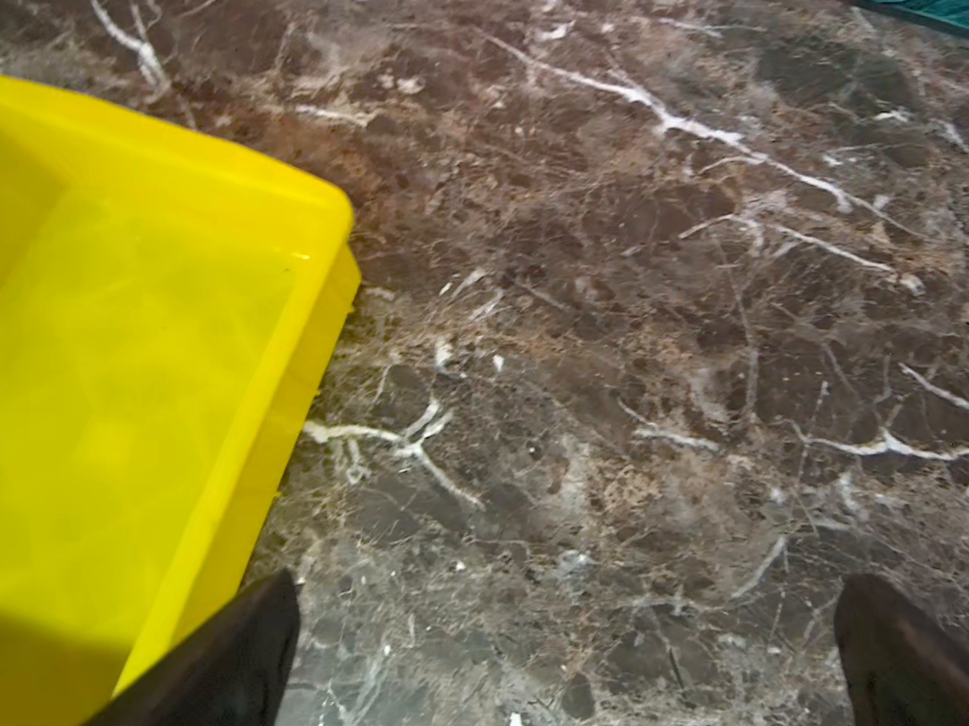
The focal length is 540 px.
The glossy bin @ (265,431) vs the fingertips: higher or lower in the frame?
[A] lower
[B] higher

B

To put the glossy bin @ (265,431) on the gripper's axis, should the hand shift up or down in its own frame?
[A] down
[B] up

A

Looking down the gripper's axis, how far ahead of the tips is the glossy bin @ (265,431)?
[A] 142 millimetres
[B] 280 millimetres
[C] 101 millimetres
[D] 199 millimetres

C

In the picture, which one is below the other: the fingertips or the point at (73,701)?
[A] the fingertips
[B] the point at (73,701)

B

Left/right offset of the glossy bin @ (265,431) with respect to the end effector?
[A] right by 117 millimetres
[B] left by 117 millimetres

B

